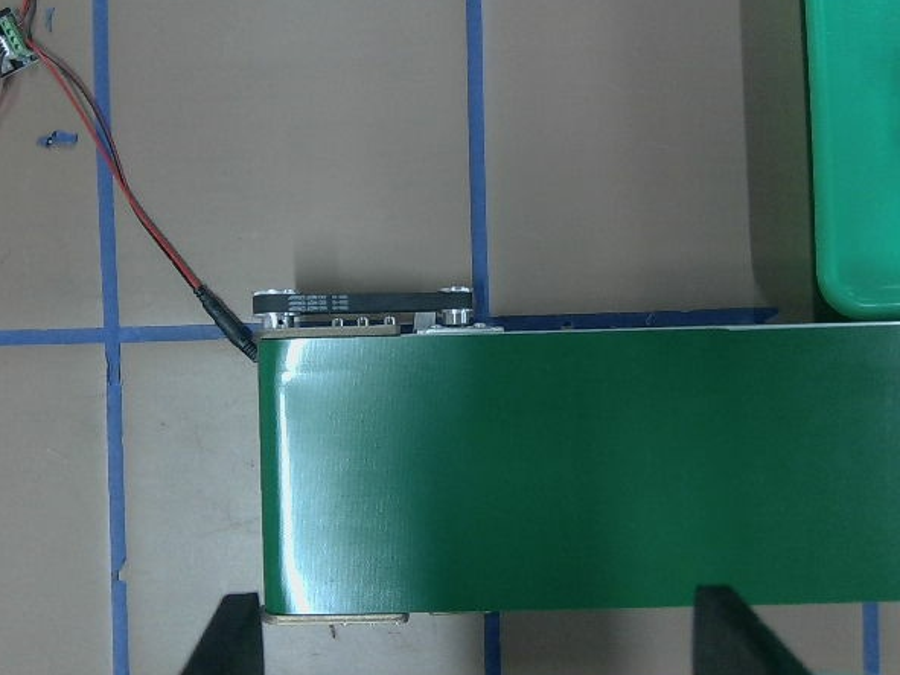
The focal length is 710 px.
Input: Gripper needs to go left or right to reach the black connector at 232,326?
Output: Left
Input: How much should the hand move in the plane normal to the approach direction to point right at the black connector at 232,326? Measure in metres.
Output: Left: 0.132 m, then up: 0.040 m
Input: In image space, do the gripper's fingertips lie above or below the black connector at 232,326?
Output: Below
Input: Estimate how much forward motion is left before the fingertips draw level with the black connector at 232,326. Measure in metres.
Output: 0.294 m
